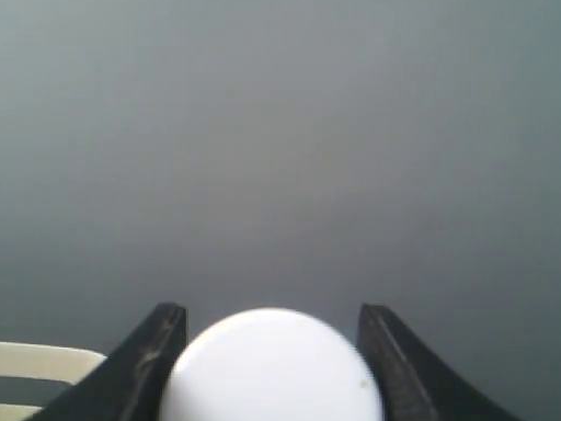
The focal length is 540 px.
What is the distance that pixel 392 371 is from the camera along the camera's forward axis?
95 millimetres

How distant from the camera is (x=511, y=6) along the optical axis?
626 mm

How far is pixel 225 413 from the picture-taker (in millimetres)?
76

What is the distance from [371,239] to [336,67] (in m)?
0.231

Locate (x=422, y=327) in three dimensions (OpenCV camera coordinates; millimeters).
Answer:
(199, 164, 768)

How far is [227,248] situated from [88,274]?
0.194m

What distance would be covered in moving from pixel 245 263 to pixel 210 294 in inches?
2.67

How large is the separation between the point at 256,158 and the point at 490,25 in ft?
1.043

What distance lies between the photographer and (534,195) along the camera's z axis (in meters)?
0.704

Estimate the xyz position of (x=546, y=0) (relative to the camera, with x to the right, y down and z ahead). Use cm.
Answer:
(30.5, -24.2, 62.4)

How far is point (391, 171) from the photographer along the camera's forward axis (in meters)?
0.694

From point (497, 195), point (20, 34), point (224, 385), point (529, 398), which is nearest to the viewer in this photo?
point (224, 385)

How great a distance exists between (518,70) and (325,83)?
0.757 feet

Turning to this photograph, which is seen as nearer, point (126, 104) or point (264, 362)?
point (264, 362)

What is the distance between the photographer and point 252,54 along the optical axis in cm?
64.4

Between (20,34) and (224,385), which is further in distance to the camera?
(20,34)

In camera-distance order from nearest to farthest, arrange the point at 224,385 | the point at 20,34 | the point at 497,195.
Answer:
1. the point at 224,385
2. the point at 20,34
3. the point at 497,195

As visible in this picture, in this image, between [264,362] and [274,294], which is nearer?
[264,362]

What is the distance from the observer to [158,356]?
90mm

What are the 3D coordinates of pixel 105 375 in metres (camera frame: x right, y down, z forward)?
(-0.027, 0.025, 0.084)

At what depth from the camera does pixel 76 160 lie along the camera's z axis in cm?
68.8

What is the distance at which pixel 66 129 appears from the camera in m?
0.676

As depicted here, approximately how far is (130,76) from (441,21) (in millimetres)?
374
